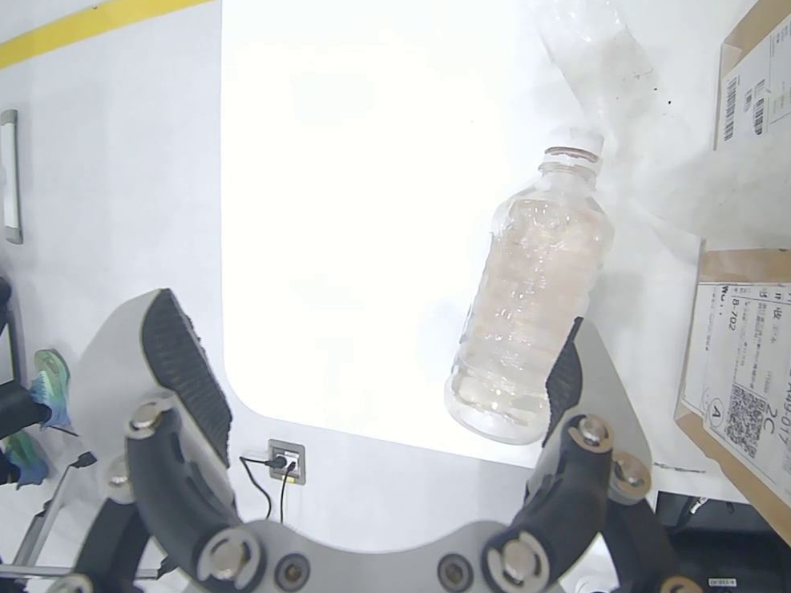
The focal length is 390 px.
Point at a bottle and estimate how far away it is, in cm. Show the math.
Pixel: (550, 232)
Endpoints: (482, 434), (587, 131)
Span in the image = sqrt((587 - 482)**2 + (434 - 131)**2) = 321 px
Physical span ~ 17.8 cm
Distance = focal length * physical span / span in the image = 390 * 17.8 / 321 = 21.6 cm
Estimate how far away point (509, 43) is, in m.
0.248
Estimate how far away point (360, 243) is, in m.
0.295
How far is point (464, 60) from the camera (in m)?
0.258
